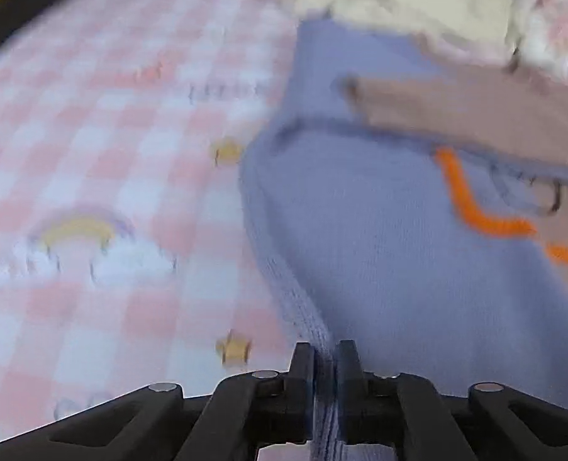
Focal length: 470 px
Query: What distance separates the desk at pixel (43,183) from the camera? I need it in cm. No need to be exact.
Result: approx. 27 centimetres
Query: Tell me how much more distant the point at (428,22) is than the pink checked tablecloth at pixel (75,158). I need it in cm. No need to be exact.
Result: approx. 20 centimetres
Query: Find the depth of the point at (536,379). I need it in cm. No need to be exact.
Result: approx. 19 centimetres
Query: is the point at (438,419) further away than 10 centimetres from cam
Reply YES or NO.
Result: NO
